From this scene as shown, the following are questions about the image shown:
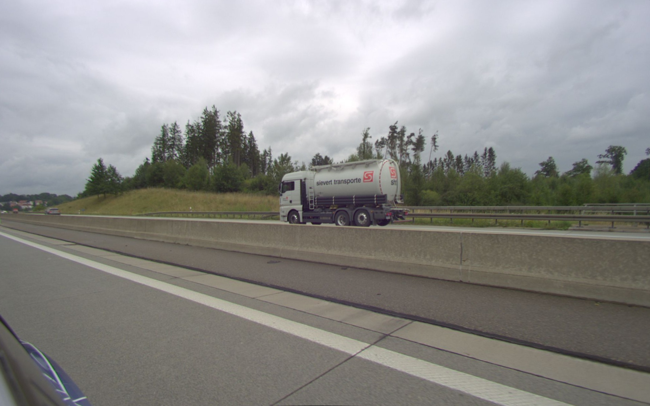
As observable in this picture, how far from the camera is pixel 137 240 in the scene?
14903mm

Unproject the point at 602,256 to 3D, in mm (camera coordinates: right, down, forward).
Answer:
(4105, 774, 4904)

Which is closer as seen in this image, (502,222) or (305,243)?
(305,243)

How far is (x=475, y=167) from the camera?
40.1 meters

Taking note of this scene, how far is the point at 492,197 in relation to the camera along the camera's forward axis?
38610 millimetres

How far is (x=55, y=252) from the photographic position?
11414 mm

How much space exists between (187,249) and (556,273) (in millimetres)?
10483

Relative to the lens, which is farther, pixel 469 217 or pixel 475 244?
pixel 469 217

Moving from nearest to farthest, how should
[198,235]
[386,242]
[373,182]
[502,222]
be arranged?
[386,242]
[198,235]
[373,182]
[502,222]

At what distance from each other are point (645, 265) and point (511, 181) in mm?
40855

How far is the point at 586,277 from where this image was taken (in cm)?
499

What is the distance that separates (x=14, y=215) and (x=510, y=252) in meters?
52.5

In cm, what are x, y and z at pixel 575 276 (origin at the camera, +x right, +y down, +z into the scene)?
(386, 110, 510)

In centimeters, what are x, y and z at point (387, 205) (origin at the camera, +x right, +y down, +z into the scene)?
(362, 20, 1812)

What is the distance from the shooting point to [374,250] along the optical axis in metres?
7.33

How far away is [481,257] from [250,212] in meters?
36.9

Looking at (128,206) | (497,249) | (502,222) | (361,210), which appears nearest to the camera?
(497,249)

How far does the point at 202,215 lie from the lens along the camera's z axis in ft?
135

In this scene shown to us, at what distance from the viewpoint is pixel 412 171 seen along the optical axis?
16590 mm

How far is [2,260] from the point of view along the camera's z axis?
9.84 metres

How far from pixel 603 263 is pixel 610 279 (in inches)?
9.7

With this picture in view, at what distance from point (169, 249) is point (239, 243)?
3.36 meters
